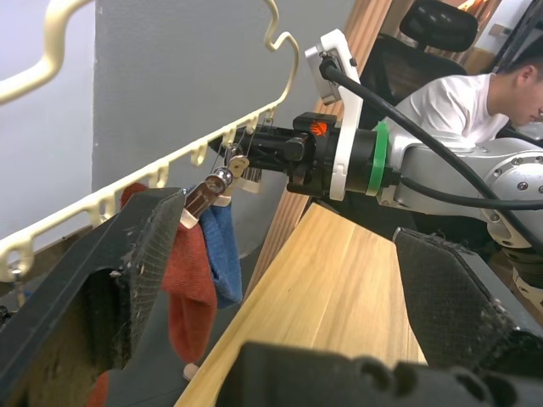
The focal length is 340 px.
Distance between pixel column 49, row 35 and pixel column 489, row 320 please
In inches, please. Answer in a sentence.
A string stretched from pixel column 49, row 35 to pixel column 489, row 320 would measure 7.4 in.
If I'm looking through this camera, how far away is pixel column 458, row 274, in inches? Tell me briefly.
The depth of pixel column 458, row 274 is 3.0 in.
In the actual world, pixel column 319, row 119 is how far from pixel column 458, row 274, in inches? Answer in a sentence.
The direct distance between pixel column 319, row 119 and pixel column 458, row 274 works out to 7.5 in.
